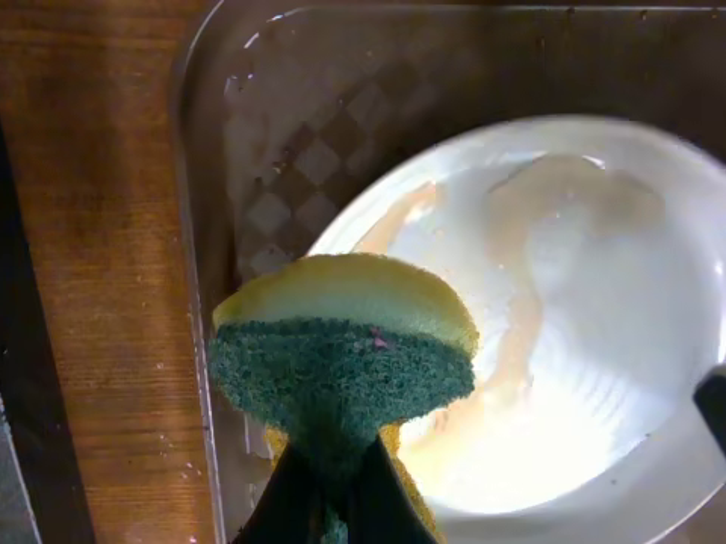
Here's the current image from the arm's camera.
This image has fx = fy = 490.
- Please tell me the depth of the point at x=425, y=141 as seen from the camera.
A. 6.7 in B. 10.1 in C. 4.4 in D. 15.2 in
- A
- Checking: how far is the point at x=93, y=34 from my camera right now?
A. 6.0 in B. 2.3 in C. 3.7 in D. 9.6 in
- A
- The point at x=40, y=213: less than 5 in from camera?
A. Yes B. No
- B
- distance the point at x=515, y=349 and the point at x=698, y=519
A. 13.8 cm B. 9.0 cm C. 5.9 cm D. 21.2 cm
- A
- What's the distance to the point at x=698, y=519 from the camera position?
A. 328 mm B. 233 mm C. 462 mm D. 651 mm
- B
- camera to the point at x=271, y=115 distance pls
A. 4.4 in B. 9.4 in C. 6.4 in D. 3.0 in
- C
